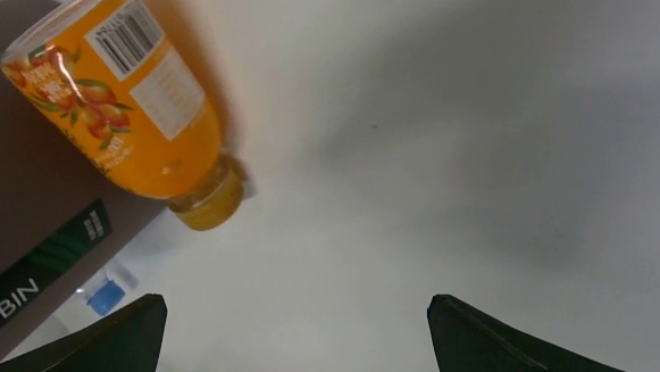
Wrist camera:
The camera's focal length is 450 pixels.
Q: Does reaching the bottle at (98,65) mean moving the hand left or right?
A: left
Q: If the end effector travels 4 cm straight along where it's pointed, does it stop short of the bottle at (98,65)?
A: yes
